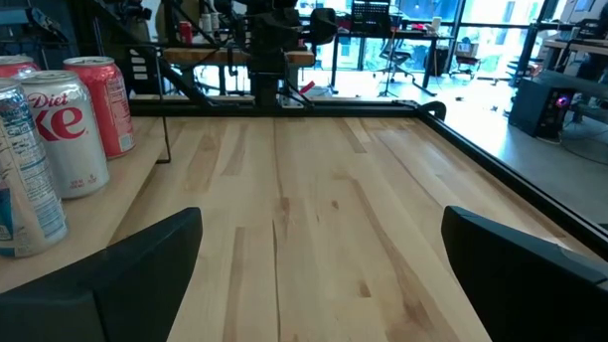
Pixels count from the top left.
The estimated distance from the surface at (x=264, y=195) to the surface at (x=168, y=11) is 1.7m.
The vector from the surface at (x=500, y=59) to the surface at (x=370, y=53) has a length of 1.6m.
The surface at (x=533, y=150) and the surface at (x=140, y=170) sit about 3.6m from each other.
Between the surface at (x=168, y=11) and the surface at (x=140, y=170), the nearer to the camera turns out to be the surface at (x=140, y=170).
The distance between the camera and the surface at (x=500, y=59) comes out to 3.9m.
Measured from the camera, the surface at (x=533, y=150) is 3.1m away.
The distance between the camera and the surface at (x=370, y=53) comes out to 3.9m.
